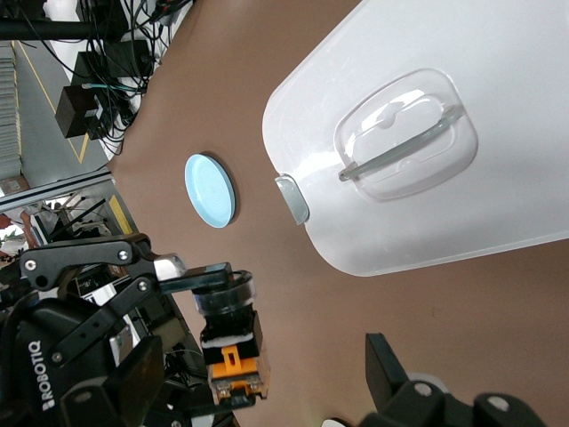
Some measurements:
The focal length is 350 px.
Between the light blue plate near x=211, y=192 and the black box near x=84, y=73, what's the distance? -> 562 mm
